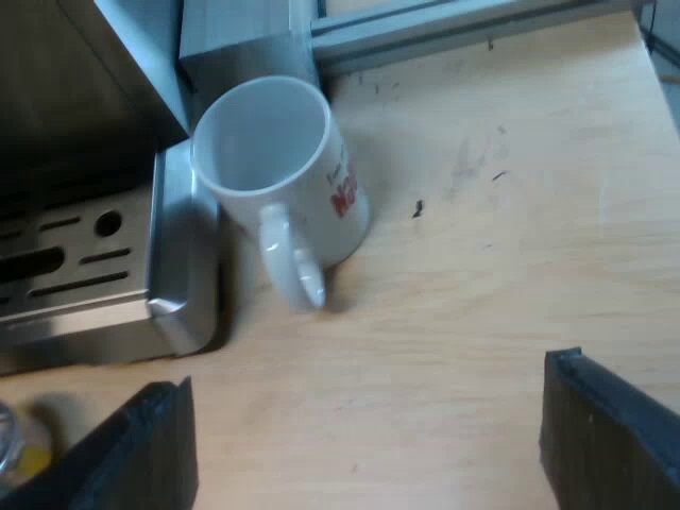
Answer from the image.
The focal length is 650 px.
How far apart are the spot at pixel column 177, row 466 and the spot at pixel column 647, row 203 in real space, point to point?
0.344 meters

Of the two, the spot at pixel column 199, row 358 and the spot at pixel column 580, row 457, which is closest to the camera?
the spot at pixel column 580, row 457

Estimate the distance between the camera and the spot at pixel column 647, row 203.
0.379 meters

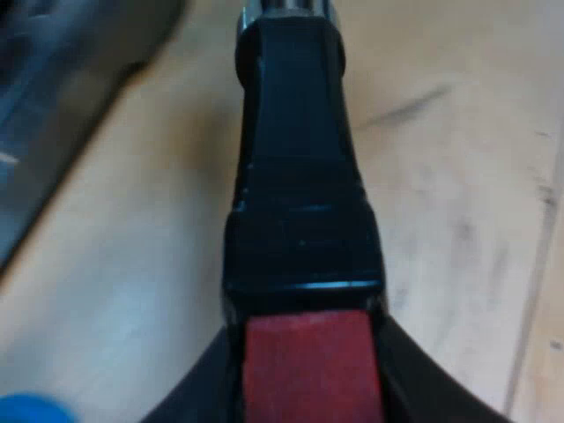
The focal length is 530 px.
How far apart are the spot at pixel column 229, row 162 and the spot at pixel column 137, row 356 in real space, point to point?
0.115 meters

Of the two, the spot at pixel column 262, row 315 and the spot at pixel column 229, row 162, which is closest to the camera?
the spot at pixel column 262, row 315

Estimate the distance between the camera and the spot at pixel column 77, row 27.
0.276 meters

